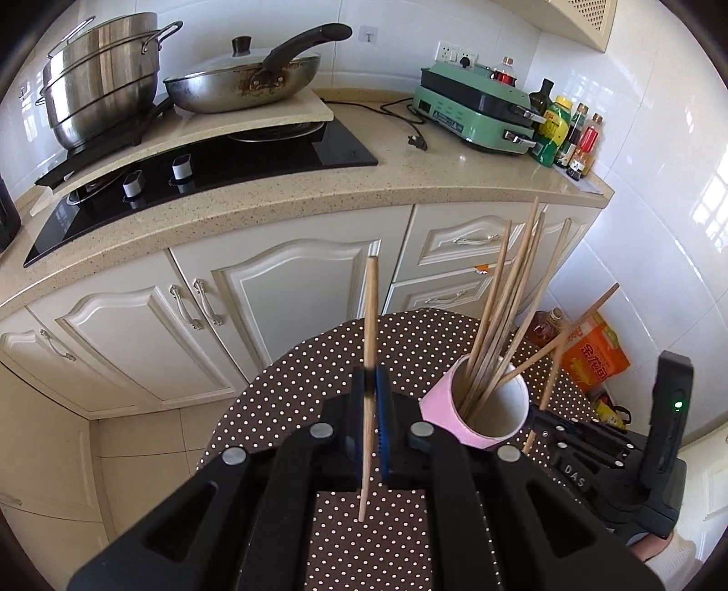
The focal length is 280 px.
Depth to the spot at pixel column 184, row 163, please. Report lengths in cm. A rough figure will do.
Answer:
Around 33 cm.
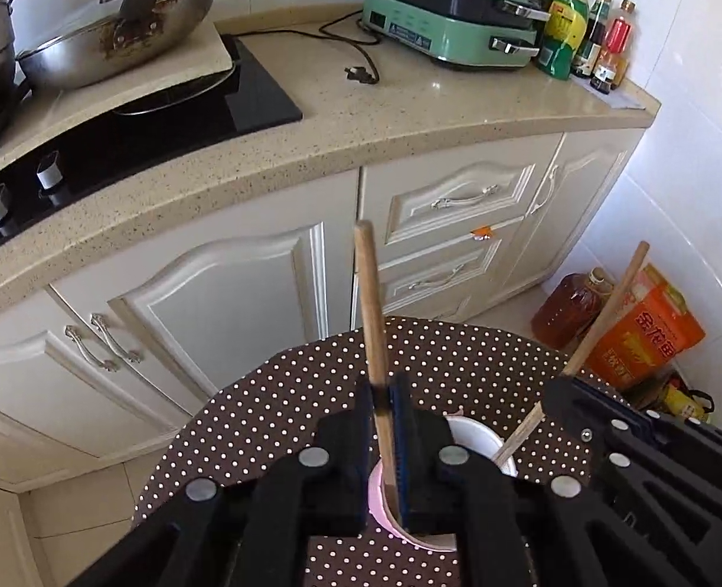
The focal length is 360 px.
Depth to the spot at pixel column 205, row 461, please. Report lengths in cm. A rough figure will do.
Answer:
Around 27 cm.
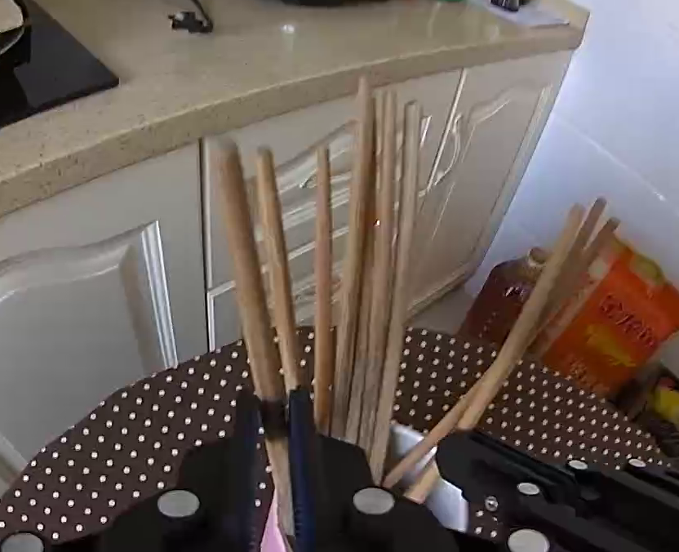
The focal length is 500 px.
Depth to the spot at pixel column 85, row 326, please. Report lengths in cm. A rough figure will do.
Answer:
Around 47 cm.
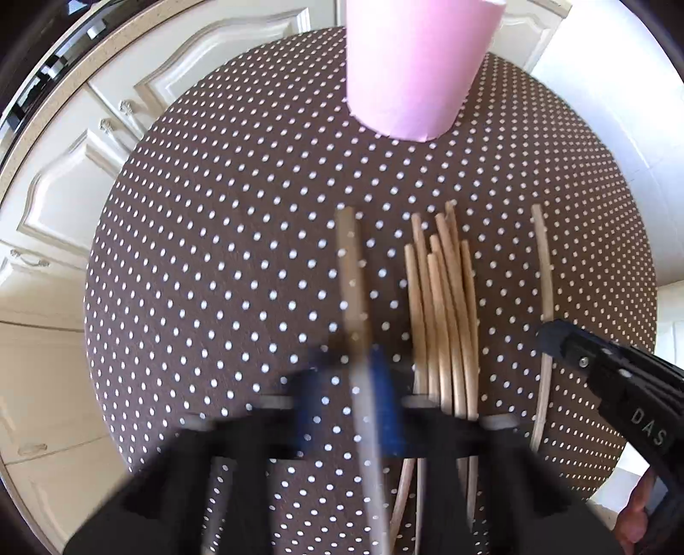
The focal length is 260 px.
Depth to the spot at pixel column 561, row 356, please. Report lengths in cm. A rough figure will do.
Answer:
Around 9 cm.
